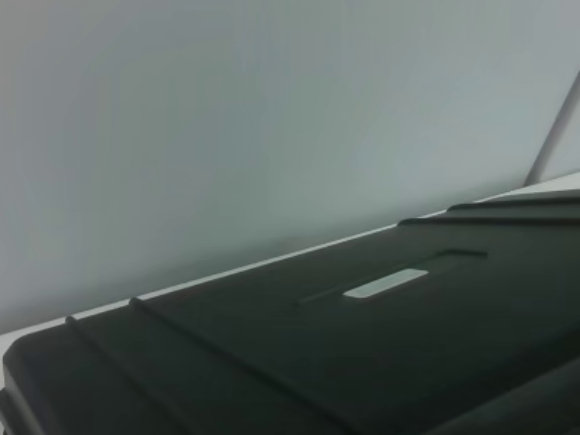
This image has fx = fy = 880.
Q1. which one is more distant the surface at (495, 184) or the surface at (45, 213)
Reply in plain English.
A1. It's the surface at (495, 184).

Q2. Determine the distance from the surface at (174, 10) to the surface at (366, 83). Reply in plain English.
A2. Around 13.0 cm, point to point.

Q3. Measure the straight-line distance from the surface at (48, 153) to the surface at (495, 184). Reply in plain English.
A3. 32.2 cm

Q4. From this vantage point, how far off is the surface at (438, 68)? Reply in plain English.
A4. 49.8 cm.

